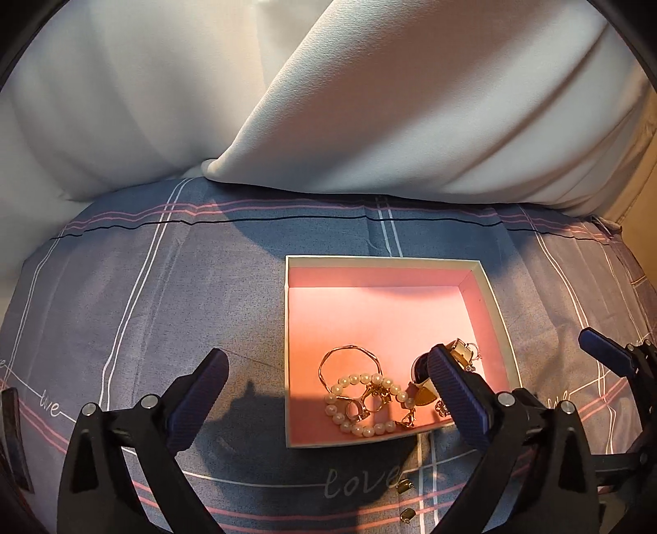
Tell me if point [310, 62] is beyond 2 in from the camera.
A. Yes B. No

A

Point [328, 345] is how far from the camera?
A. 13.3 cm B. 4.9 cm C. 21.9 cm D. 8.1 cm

C

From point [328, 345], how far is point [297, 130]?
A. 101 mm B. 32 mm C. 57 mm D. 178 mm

D

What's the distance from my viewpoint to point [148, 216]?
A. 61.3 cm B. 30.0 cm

B

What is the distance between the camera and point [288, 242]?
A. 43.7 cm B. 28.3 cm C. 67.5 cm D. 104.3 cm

B

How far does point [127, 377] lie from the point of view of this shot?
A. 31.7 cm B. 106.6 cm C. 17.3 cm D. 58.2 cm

C

